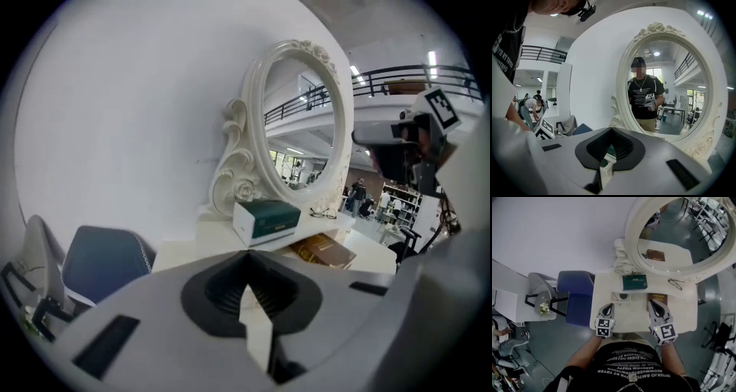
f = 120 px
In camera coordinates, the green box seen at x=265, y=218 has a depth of 23.3 cm.
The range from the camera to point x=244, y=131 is 27.5 cm.
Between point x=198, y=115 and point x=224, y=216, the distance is 28.9 cm.
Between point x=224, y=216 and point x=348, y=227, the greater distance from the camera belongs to point x=348, y=227.
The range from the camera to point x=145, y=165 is 24.4 cm.
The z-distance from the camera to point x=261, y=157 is 30.7 cm.
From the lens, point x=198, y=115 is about 25.4 cm away.
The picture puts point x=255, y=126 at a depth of 27.2 cm.
